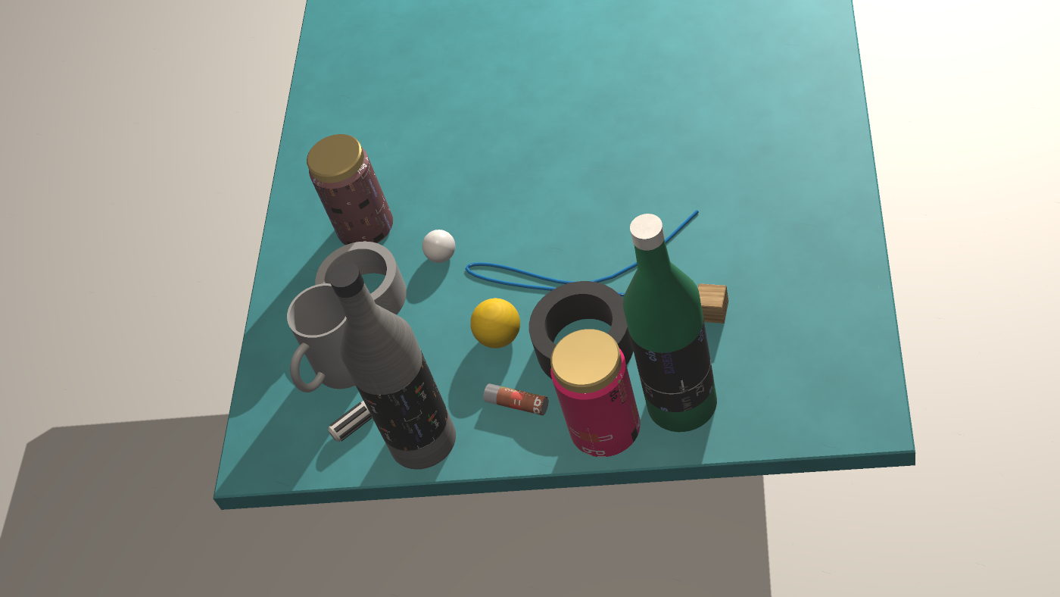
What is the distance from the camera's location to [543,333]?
1621 mm

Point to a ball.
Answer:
[438,246]

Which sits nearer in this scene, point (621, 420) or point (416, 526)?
point (621, 420)

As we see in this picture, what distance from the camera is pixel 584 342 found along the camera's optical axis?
1.490 metres

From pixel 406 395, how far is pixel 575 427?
0.179m

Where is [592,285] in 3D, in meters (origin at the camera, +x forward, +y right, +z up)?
(1.647, 0.070, 0.014)

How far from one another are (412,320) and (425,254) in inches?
3.31

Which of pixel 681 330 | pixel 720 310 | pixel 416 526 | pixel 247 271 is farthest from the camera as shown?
pixel 247 271

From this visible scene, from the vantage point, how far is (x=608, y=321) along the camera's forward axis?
166.5 cm

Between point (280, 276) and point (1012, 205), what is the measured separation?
1.417 m

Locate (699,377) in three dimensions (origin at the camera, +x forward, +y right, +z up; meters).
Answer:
(1.502, 0.173, -0.081)

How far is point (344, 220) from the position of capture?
1.765 metres

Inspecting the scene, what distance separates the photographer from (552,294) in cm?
165.1

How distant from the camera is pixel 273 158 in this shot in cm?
303.9

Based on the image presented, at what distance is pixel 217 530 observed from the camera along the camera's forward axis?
2.519m

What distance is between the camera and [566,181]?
1814 mm

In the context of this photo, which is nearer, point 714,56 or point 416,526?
point 714,56

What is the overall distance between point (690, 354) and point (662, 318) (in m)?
0.069
